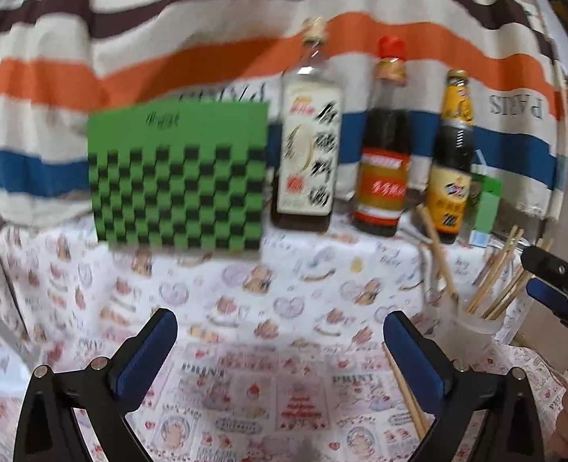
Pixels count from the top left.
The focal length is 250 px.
more distant of the surface at [388, 216] / the surface at [127, 233] ... The surface at [388, 216].
measured distance the surface at [127, 233] to the surface at [388, 216] ... 29cm.
the surface at [370, 88] depth ... 25cm.
the surface at [330, 31]/the surface at [131, 54] closer to camera ... The surface at [131, 54].
d(the surface at [370, 88], the surface at [160, 195]) ... 26cm.
distance camera to the surface at [441, 338] ... 24cm.
estimated depth of the surface at [160, 195] ... 19cm.
